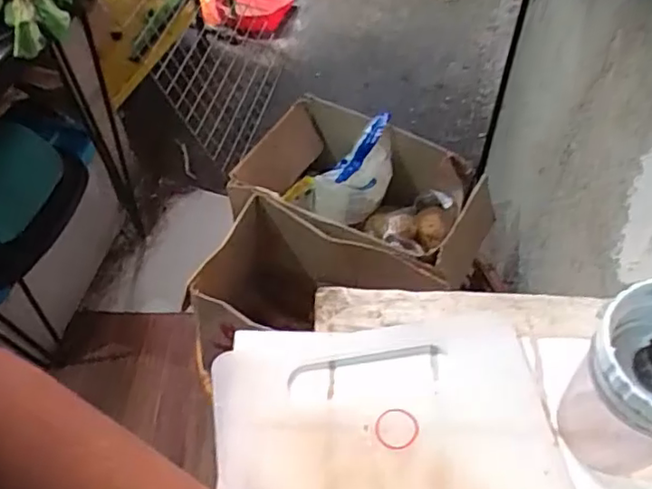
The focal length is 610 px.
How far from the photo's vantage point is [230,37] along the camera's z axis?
2.10 m

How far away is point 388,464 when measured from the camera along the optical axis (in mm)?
451

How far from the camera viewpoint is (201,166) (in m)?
1.86

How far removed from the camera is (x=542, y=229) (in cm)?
92.8

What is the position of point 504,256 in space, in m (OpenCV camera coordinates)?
(0.323, 0.022, 1.114)

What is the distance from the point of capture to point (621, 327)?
0.40 m

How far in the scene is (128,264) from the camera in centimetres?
173.2

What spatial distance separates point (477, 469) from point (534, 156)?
0.68 metres

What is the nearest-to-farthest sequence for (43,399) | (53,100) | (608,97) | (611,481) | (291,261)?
(43,399)
(611,481)
(608,97)
(291,261)
(53,100)

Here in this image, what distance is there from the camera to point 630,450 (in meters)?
0.43

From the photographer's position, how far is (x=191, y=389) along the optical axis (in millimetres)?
1560

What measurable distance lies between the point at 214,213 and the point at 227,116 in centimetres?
40.5

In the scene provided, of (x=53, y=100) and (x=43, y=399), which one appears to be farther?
(x=53, y=100)

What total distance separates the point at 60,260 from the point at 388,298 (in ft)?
4.67

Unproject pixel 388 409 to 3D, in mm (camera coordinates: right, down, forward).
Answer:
(49, 128, 475)

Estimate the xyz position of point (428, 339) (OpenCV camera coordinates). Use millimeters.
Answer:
(85, 79, 511)

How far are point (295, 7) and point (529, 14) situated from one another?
1.43m

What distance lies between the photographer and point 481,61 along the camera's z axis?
2.27 m

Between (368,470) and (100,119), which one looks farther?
(100,119)

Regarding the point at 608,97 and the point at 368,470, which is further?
the point at 608,97

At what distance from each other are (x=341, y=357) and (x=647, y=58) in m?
0.41

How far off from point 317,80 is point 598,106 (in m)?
1.50

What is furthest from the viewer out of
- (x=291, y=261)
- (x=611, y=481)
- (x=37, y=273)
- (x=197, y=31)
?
(x=197, y=31)
